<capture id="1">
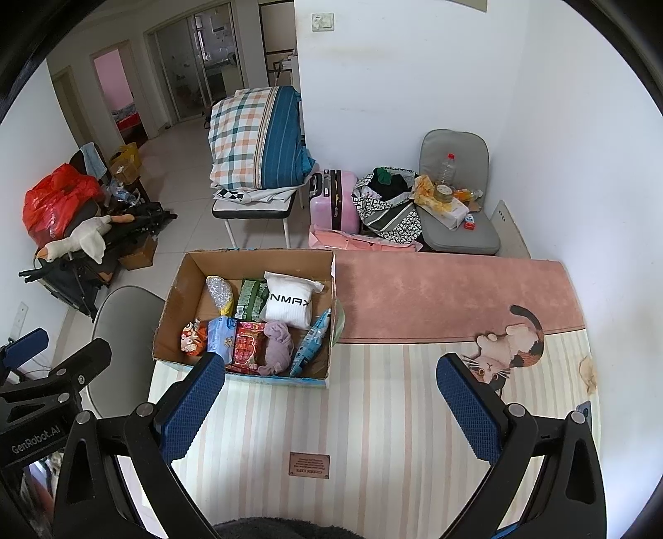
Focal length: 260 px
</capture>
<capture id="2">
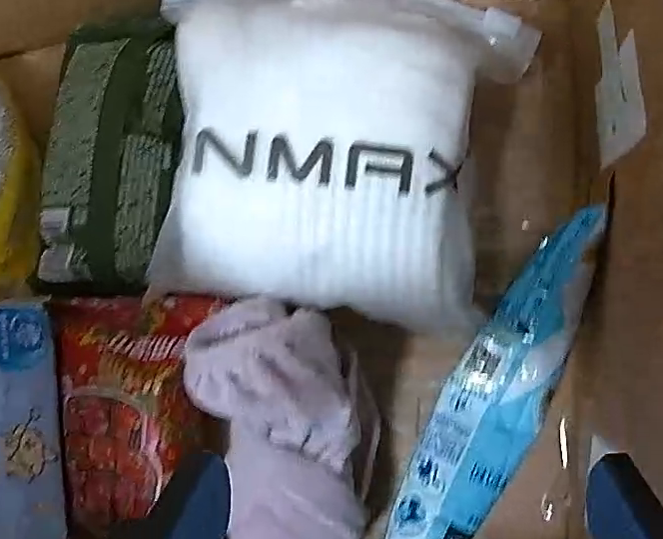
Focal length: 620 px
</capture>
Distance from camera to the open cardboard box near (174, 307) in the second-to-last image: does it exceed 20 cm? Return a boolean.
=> true
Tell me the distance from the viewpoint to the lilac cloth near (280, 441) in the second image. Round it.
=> 18 cm
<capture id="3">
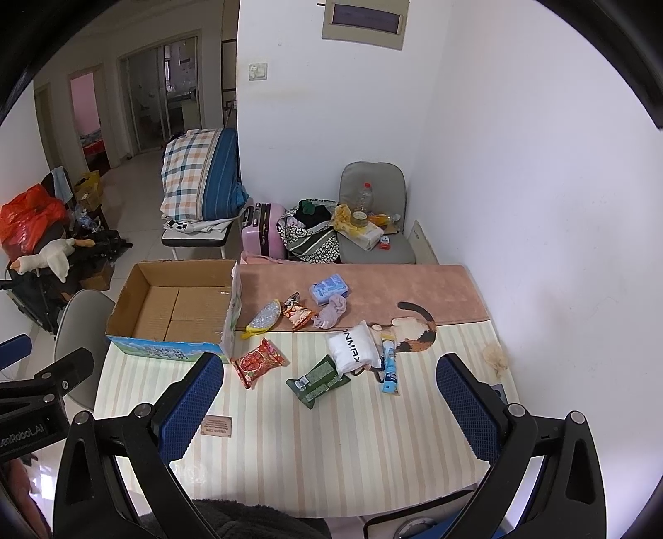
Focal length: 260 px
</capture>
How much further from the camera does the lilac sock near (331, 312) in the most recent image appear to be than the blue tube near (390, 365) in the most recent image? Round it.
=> 9 cm
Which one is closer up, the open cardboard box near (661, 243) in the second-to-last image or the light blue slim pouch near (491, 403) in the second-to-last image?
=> the open cardboard box
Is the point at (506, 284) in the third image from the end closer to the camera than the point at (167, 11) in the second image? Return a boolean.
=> false
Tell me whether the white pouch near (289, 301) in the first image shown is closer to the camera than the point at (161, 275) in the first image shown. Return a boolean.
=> true
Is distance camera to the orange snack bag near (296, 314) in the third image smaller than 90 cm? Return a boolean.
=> true
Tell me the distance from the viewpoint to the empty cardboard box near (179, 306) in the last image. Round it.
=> 61 cm
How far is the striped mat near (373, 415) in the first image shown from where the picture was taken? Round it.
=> 43 cm
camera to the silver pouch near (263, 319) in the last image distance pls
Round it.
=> 60 cm
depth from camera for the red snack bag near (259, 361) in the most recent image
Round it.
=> 53 cm
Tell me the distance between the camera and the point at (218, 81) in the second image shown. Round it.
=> 18 cm
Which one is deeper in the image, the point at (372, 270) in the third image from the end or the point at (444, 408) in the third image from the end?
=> the point at (372, 270) in the third image from the end
